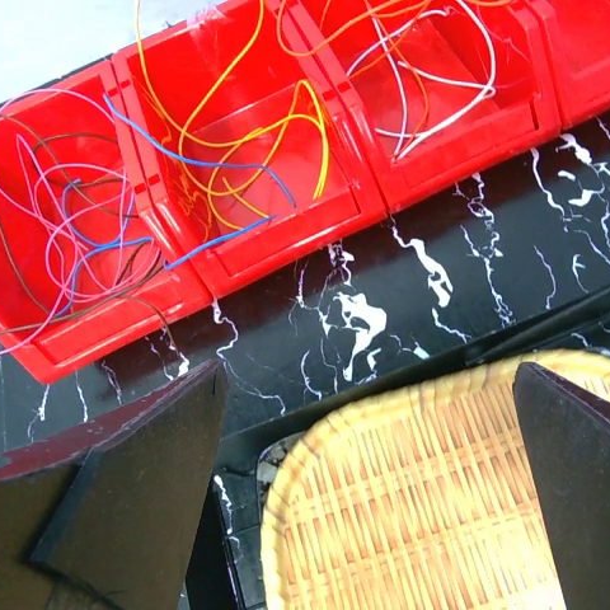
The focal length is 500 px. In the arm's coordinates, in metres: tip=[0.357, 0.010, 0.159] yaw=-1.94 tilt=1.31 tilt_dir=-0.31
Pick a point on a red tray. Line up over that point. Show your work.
Red tray: pixel (69, 346)
Spot straight below the gripper: (411, 434)
Offset right in the picture ≈ -0.207 m
Offset up in the picture ≈ 0.062 m
Picture right, in the arm's axes = (cos(yaw), sin(yaw)) = (cos(-1.94), sin(-1.94)) = (-0.361, -0.933)
Picture up, in the arm's axes = (-sin(yaw), cos(yaw)) = (0.933, -0.361)
Move = offset right · picture right + offset up · picture up = -0.207 · (-0.361, -0.933) + 0.062 · (0.933, -0.361) = (0.133, 0.171) m
Goal = tip + move = (0.357, 0.010) + (0.133, 0.171) = (0.490, 0.181) m
Distance to move = √(0.133² + 0.171²) = 0.217 m
Already lined up (within 0.02 m)? 0.217 ≥ 0.02, so no
